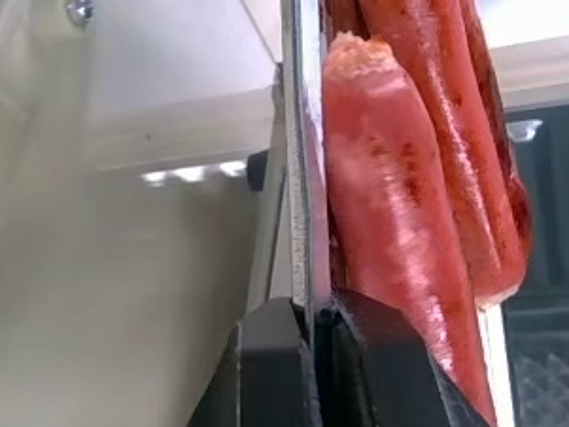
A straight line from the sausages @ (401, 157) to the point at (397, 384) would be 0.046 m long.
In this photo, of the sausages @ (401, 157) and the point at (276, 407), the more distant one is the sausages @ (401, 157).
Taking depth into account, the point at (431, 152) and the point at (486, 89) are 0.043 m apart.
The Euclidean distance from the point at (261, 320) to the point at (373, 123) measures 0.036 m.
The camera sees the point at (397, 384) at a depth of 0.069 m.
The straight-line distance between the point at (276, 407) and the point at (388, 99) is 0.056 m.
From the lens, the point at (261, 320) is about 0.086 m away.
